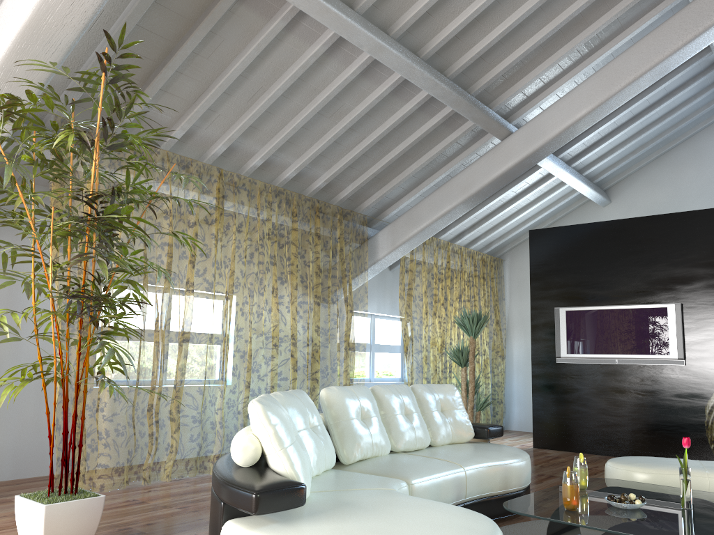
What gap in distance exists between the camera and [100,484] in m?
8.26

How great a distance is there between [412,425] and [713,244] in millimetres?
4275

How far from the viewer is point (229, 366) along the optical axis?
31.8 ft

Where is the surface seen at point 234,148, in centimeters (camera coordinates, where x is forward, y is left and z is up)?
(539, 107, 104)

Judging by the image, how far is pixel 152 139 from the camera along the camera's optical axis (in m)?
3.33

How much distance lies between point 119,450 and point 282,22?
6.65 metres

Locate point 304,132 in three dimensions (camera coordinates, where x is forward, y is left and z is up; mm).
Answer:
(5519, 470, 1204)

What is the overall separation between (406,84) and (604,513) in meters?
3.85

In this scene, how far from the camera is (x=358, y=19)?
435 cm

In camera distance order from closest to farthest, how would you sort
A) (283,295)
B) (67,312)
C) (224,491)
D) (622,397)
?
(224,491) → (67,312) → (622,397) → (283,295)

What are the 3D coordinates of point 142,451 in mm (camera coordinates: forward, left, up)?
(8767, 3040, -2615)

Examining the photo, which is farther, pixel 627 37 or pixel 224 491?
pixel 627 37

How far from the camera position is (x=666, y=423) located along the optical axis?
20.9 ft

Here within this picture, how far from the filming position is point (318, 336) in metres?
13.0

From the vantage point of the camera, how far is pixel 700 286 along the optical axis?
20.9ft

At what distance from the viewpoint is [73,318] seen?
3185 millimetres

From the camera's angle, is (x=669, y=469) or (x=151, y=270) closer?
(x=669, y=469)

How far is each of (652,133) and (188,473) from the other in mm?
7674

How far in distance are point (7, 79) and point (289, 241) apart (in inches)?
289

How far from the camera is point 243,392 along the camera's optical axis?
9692 mm

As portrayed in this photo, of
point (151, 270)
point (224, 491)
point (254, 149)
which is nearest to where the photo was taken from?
point (224, 491)

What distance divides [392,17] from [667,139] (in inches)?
202
